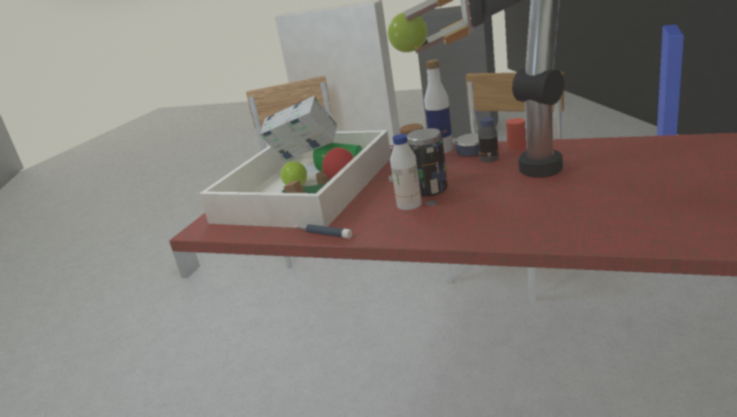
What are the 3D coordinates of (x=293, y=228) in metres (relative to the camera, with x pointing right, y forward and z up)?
(-0.158, 1.199, -0.041)

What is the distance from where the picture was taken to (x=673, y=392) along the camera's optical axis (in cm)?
180.9

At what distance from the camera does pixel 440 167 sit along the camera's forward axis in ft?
3.970

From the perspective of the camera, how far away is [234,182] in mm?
1357

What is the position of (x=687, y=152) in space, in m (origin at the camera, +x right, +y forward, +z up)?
(0.691, 1.231, 0.121)

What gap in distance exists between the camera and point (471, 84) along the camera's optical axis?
8.213 ft

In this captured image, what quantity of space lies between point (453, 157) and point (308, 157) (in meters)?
0.413

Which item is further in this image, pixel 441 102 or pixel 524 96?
pixel 441 102

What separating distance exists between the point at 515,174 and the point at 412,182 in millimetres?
261

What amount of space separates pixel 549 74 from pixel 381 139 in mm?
449

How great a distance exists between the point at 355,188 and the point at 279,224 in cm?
20.1

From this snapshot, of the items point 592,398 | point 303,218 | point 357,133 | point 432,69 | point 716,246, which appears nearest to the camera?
point 716,246

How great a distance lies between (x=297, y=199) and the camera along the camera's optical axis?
1163mm

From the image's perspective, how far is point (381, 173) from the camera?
1405 millimetres

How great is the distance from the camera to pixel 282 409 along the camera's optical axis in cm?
201.4

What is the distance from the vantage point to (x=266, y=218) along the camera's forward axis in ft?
3.999

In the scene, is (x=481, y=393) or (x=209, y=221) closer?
(x=209, y=221)
